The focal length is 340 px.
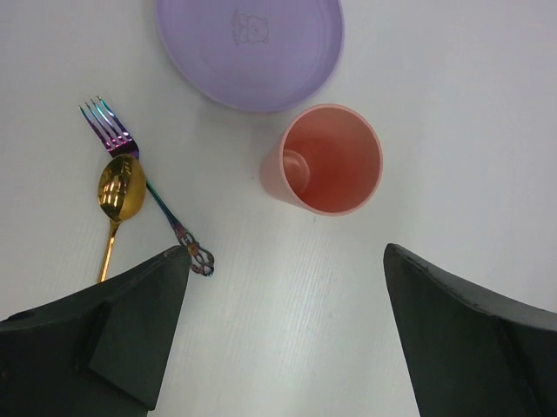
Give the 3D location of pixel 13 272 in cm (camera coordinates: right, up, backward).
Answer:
(-24.9, -5.9, -31.1)

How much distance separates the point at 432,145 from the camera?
0.437 meters

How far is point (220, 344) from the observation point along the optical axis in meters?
0.364

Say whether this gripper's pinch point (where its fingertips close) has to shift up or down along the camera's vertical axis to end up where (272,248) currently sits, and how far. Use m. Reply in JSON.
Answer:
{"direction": "down", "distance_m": 0.025}

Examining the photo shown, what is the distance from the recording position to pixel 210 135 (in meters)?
0.359

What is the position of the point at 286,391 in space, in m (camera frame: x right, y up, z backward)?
(0.004, -0.208, -0.384)

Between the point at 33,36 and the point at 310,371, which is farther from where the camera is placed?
the point at 310,371

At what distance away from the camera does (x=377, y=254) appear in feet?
1.362

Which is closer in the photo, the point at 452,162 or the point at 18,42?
the point at 18,42

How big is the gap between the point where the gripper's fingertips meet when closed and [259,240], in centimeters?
22.8

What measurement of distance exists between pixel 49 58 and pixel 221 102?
16.4cm

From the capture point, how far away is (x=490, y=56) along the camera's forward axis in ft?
1.519

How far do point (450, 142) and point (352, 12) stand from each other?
0.206 metres

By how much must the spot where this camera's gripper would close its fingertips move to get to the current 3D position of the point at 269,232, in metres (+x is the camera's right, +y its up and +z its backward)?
(-0.016, -0.007, -0.228)

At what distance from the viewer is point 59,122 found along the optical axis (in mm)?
320

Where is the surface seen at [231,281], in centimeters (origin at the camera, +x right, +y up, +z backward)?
(-5.5, -7.9, -36.7)

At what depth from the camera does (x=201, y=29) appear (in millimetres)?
355

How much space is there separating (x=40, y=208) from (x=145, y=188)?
97mm

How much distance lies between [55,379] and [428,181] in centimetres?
44.2

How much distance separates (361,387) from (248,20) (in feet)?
1.467

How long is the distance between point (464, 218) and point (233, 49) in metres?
0.359

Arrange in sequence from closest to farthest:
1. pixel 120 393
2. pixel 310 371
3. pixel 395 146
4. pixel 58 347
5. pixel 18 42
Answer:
1. pixel 58 347
2. pixel 120 393
3. pixel 18 42
4. pixel 310 371
5. pixel 395 146

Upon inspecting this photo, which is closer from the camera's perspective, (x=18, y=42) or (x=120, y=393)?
(x=120, y=393)

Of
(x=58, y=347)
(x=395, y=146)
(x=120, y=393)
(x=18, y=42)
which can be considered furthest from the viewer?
(x=395, y=146)

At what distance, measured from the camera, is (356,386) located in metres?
0.409

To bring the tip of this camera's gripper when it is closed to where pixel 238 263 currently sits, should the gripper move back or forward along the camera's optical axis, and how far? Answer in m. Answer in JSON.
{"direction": "forward", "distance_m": 0.219}

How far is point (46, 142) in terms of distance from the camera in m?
0.317
